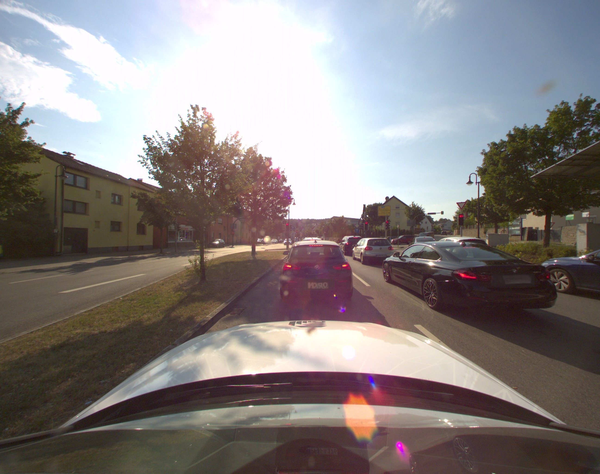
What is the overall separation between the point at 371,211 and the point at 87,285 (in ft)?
168

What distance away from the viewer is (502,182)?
1278cm

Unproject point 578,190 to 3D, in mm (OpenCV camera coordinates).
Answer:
(15883, -2608, 13003)

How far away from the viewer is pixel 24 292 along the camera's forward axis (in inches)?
260

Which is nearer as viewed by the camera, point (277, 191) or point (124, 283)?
point (124, 283)

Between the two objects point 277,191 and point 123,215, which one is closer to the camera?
point 277,191

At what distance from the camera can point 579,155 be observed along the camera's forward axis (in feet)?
28.4

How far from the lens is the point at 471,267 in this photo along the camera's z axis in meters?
3.92

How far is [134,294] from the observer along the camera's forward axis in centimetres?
569

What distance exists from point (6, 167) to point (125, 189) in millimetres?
13727

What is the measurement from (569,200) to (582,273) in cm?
969

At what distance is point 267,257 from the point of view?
16.5m

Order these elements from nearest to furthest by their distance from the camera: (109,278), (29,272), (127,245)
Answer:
(109,278)
(29,272)
(127,245)

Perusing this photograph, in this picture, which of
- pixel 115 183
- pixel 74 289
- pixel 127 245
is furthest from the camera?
pixel 127 245

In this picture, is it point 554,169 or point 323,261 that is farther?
point 554,169

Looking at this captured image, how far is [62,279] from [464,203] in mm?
28497

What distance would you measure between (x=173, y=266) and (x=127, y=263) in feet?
15.0

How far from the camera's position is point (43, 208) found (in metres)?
16.7

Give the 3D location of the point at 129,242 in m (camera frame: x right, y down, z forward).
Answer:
(-19.01, 0.70, 24.46)

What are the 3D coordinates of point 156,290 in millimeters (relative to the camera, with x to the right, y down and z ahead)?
(-3947, 1447, 6010)

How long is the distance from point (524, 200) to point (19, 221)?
3341 centimetres

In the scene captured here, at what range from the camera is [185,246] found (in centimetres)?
3599

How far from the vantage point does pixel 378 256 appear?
39.1 feet
